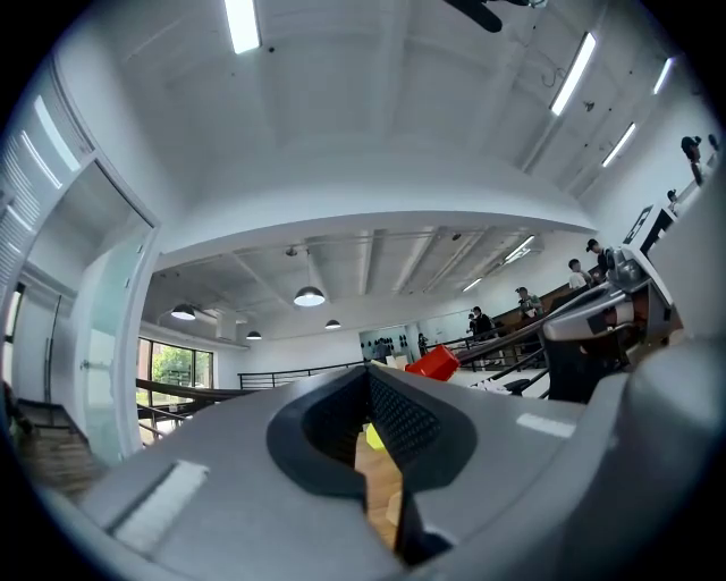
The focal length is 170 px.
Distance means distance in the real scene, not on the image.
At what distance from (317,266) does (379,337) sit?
3.825 metres

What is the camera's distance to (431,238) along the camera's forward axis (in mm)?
3975

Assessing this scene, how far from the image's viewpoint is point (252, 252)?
10.019ft

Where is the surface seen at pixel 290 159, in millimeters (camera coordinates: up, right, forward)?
(1458, -864, 1621)

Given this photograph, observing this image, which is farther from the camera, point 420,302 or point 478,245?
point 420,302

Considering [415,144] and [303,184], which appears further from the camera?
[415,144]

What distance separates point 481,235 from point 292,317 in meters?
6.874

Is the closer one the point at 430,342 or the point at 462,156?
the point at 462,156

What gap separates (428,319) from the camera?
6527 mm

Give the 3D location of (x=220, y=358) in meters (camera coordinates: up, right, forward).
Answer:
(-2.585, -5.157, 4.734)

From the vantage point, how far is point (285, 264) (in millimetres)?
4038

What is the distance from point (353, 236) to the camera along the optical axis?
11.010 feet

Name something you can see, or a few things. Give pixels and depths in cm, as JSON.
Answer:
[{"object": "red cup", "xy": [432, 362], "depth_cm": 25.0}]

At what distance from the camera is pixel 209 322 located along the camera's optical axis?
11.377 feet

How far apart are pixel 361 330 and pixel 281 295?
10.293 feet

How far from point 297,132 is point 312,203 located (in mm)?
1361

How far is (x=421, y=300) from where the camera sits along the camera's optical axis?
6.828 m

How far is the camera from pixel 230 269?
3.515 m
